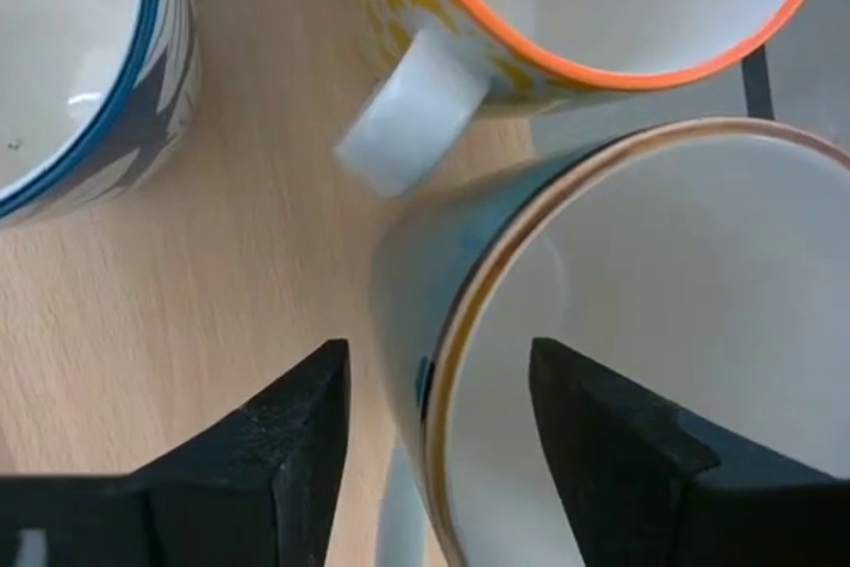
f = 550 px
| fingertip-to-yellow-orange mug at (698, 4) distance | 0.084 meters |
| planar end effector move to the blue-and-white flowered mug at (27, 56) | left by 0.123 meters, up by 0.057 meters |
| gripper advance to level with the blue-and-white flowered mug at (27, 56) | 0.083 meters |
